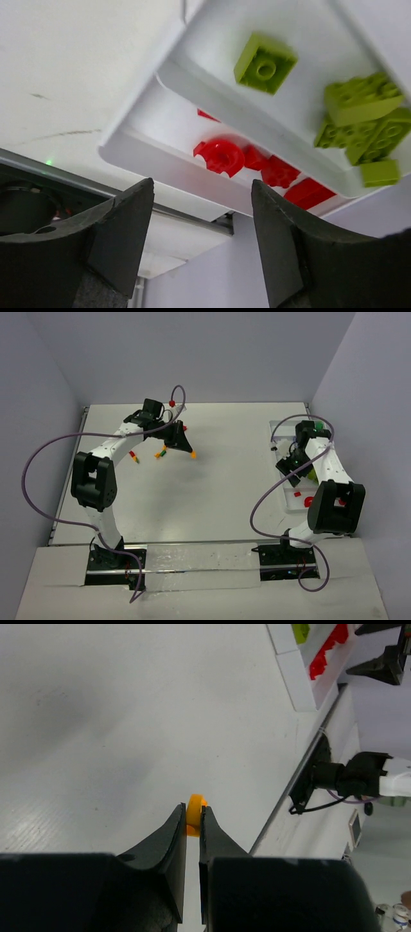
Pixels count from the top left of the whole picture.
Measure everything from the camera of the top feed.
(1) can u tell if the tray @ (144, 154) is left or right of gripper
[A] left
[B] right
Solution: A
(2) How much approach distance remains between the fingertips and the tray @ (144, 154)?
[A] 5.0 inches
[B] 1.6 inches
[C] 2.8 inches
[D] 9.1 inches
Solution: C
